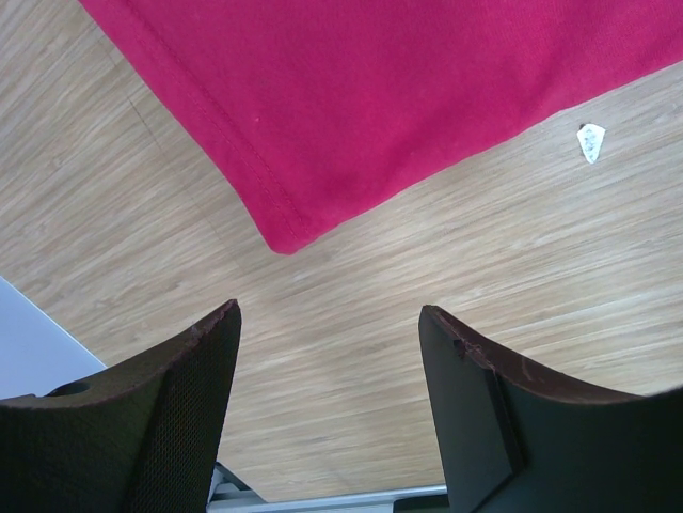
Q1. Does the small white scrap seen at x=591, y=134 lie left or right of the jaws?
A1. right

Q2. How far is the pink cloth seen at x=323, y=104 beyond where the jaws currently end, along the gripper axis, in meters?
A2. 0.077

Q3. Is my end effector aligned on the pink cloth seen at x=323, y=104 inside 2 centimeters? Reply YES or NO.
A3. NO.

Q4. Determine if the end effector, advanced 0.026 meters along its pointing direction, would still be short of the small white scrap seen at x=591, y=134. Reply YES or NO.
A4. YES.

